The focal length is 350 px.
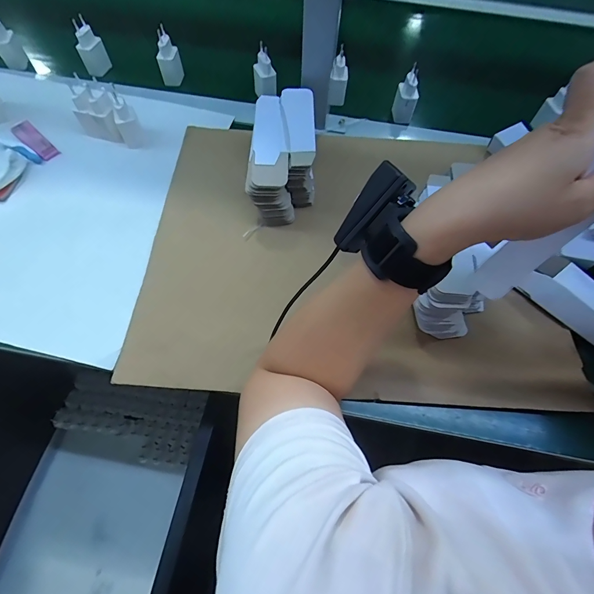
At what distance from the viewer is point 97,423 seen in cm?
70.4

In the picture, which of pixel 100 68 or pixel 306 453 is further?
pixel 100 68

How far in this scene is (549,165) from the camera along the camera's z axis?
198mm

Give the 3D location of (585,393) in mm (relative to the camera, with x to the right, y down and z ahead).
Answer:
(294, 98, 360)

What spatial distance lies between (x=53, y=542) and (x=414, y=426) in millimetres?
734

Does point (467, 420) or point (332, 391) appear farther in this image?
point (467, 420)

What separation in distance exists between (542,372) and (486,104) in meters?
0.644

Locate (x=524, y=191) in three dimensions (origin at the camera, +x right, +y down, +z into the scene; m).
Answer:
(0.129, -0.060, 0.200)

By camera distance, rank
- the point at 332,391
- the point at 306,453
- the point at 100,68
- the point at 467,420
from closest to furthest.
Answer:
the point at 306,453, the point at 332,391, the point at 467,420, the point at 100,68

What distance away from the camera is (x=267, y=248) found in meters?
0.437

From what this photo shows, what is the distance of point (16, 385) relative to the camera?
2.203 feet

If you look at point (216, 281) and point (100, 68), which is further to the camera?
point (100, 68)

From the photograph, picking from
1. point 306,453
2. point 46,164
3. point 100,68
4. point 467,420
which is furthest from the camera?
point 100,68

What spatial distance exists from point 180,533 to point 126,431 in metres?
0.375

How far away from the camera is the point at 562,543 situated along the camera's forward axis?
0.178 metres

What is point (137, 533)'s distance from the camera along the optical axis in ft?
2.202

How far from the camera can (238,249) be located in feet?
1.418

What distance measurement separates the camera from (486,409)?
1.171 ft

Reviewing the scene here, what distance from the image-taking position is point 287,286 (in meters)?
0.422

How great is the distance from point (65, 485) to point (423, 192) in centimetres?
83.5

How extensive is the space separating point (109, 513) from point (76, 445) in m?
0.150

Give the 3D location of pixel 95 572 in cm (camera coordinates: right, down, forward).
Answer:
(-36.7, 50.2, 64.3)

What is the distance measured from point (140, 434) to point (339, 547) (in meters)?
0.680
